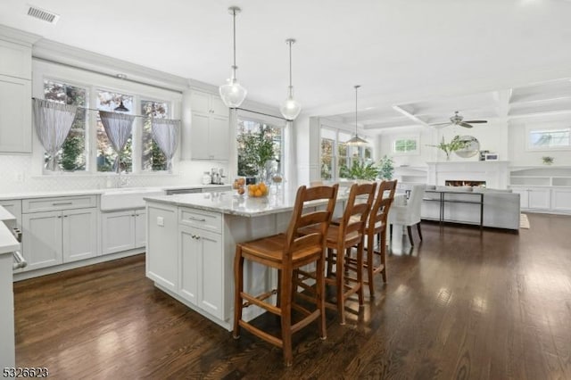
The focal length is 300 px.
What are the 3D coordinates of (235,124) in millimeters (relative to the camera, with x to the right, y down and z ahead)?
(-1035, -1347, 6086)

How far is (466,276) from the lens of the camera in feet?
10.9

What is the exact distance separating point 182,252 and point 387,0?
2949 millimetres

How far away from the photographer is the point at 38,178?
3.79 meters

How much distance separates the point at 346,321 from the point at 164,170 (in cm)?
408

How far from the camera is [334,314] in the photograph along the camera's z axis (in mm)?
2443

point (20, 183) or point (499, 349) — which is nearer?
point (499, 349)

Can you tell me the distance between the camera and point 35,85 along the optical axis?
3.69 meters

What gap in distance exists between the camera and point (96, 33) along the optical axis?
3.41 meters

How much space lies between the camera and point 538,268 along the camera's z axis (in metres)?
3.60

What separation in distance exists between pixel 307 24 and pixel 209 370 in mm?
3285

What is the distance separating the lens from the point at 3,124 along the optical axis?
3.28m

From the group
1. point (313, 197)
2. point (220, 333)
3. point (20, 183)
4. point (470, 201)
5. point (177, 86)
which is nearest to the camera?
point (313, 197)

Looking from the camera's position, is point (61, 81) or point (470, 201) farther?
point (470, 201)

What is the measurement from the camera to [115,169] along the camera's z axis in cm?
453

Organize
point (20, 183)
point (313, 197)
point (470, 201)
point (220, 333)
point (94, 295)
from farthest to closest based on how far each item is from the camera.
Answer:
point (470, 201)
point (20, 183)
point (94, 295)
point (220, 333)
point (313, 197)

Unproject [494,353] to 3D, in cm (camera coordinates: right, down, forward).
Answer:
(135, 106, 192)

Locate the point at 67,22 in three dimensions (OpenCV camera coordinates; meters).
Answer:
(-2.34, -1.80, 3.18)

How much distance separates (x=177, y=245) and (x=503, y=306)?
285 centimetres

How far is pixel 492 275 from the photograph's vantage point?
334 cm

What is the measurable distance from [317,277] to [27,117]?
12.4 ft

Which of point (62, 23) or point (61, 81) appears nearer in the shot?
point (62, 23)

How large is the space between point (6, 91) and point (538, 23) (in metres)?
5.84
